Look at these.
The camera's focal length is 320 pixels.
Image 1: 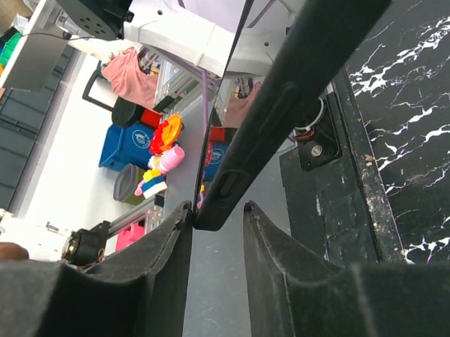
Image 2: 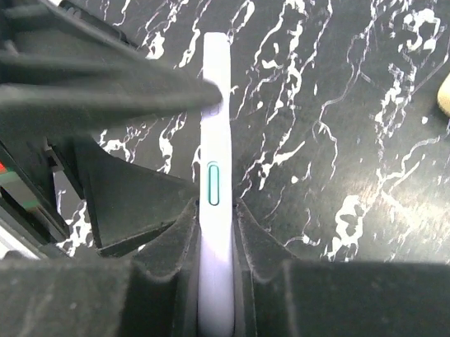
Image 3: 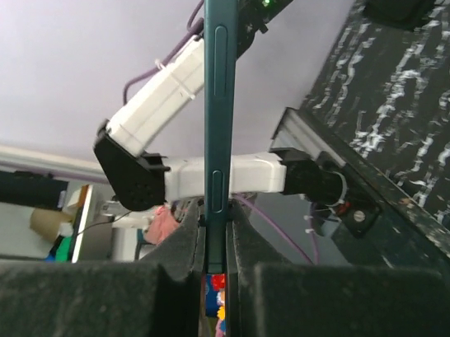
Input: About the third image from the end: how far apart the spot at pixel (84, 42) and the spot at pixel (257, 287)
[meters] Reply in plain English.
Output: They're about 1.44 metres apart.
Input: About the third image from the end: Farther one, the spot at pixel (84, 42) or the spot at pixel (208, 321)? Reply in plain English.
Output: The spot at pixel (84, 42) is the farther one.
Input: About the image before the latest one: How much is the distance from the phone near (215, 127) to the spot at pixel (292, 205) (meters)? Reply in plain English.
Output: 0.20 metres
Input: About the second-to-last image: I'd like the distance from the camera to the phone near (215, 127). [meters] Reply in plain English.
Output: 0.13 metres from the camera.
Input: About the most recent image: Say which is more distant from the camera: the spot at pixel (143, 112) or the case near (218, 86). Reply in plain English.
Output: The farther one is the spot at pixel (143, 112).
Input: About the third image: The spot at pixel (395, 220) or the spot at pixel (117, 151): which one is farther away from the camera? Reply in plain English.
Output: The spot at pixel (395, 220) is further.
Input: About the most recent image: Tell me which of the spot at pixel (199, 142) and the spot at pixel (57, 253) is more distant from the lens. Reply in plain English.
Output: That would be the spot at pixel (57, 253).
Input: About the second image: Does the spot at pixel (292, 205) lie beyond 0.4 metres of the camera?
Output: No.
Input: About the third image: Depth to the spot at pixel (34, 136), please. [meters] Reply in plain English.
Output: The camera is 0.73 metres from the spot at pixel (34, 136).
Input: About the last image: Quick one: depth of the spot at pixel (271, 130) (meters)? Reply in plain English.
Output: Estimated at 0.86 metres.
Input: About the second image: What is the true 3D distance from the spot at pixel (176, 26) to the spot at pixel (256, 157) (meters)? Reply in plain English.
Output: Somewhere around 0.21 metres.
